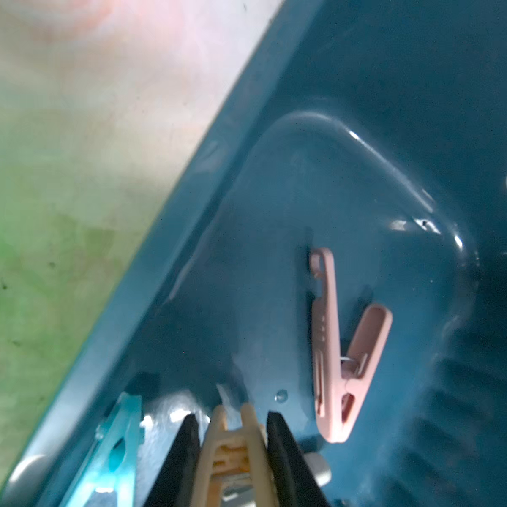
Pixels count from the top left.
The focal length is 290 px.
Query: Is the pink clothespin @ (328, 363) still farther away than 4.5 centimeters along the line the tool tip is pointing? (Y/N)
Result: N.
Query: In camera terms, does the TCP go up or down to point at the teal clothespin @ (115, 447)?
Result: down
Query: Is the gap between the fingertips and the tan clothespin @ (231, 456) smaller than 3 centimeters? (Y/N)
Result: Y.
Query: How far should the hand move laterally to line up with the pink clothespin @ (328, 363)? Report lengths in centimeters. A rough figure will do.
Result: 4 right
